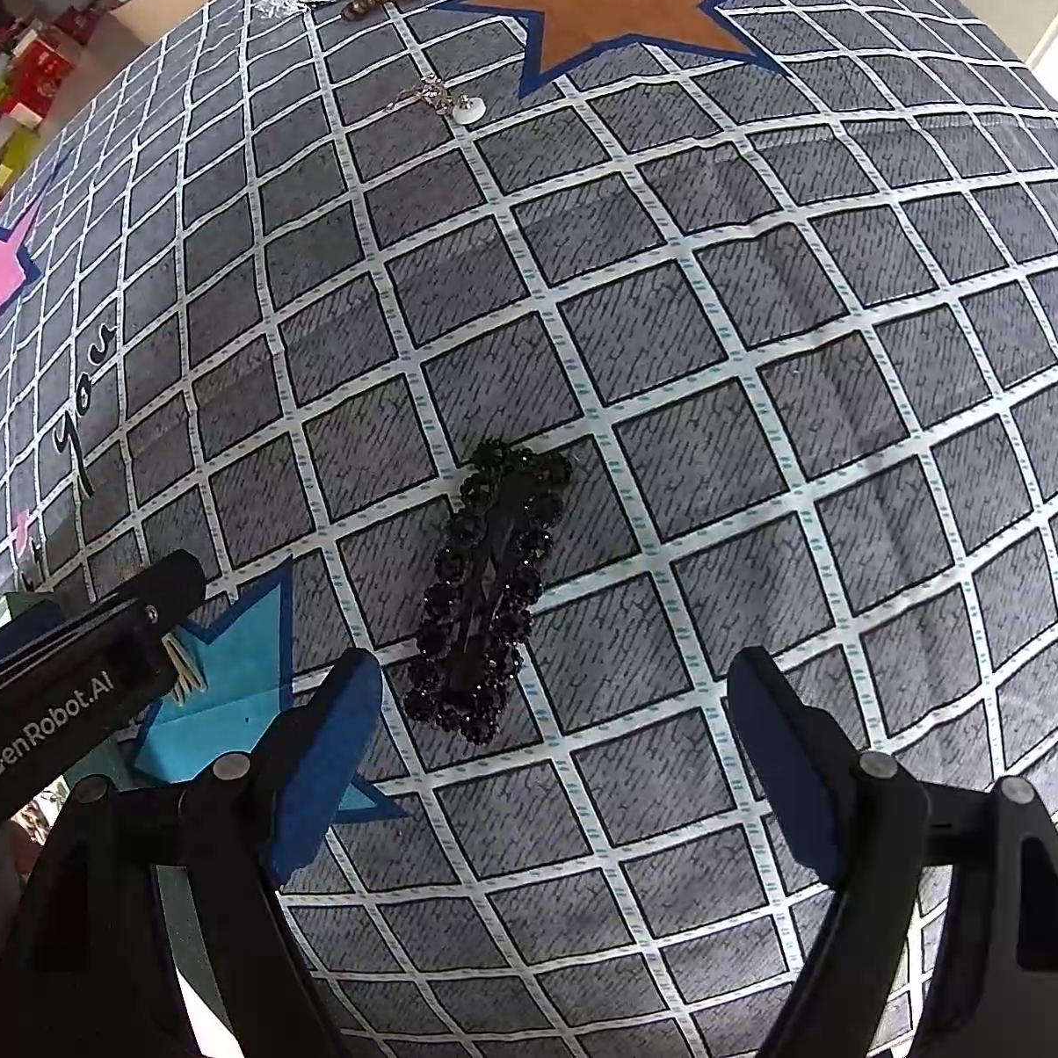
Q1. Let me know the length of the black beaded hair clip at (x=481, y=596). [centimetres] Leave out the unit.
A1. 7.8

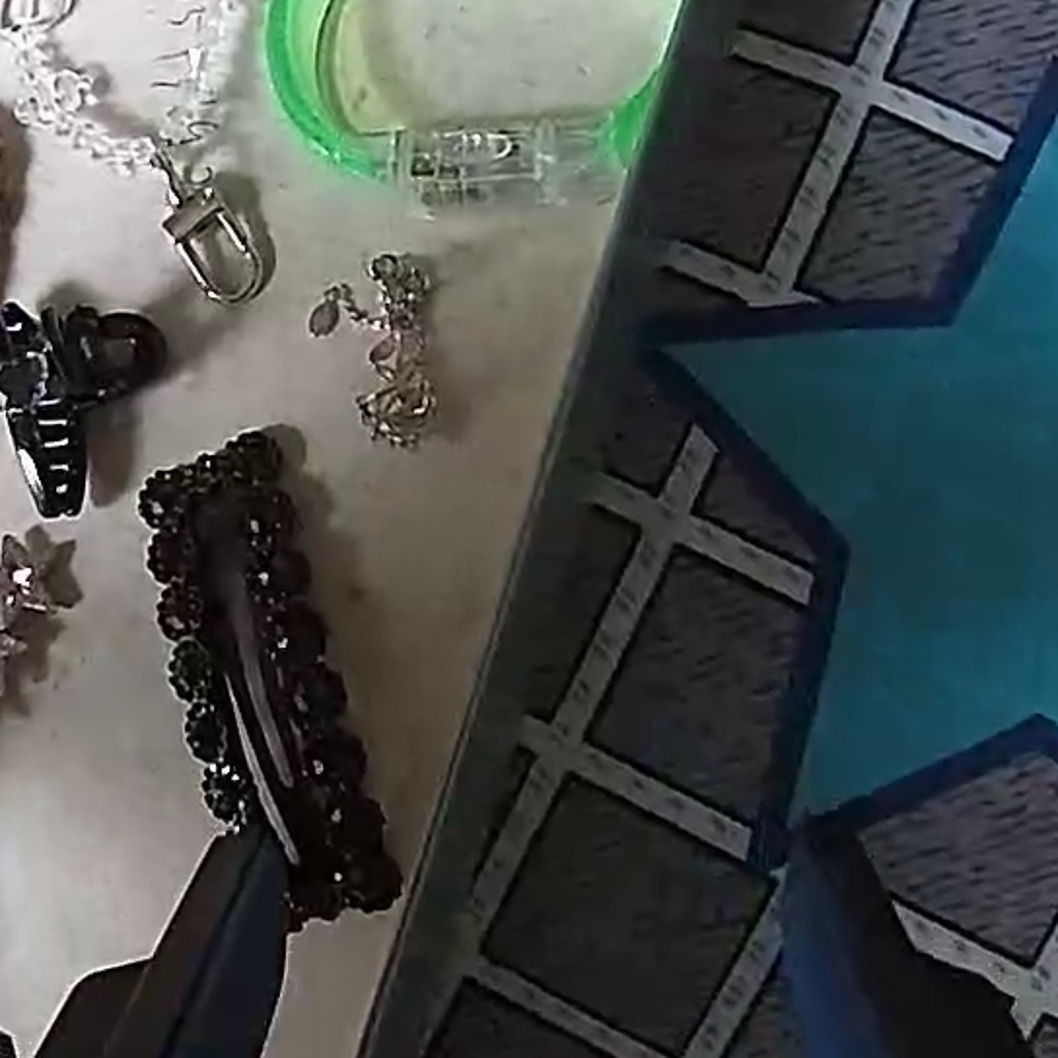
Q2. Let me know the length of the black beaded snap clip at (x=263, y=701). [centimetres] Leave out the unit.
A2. 7.8

